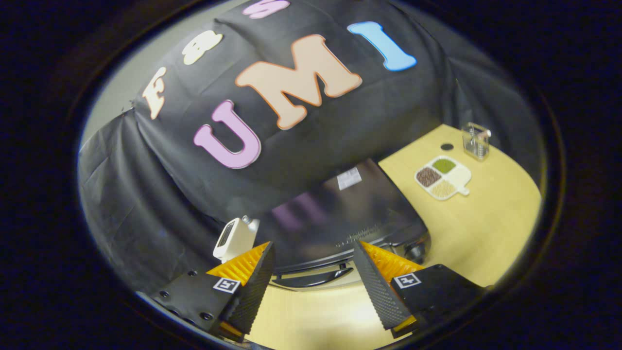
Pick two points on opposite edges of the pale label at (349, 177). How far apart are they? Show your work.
Real span ≈ 5.2 cm
Edges: (337, 184), (359, 173)
Apparent span = sqrt((359 - 337)^2 + (184 - 173)^2) = 25 px
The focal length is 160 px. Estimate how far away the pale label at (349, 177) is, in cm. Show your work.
Distance = focal length * real span / apparent span = 160 * 5.2 / 25 = 33.3 cm
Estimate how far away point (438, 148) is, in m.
0.47
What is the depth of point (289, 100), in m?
0.47
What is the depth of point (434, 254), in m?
0.24
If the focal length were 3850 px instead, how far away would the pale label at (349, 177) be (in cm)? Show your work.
Distance = focal length * real span / apparent span = 3850 * 5.2 / 25 = 800.8 cm
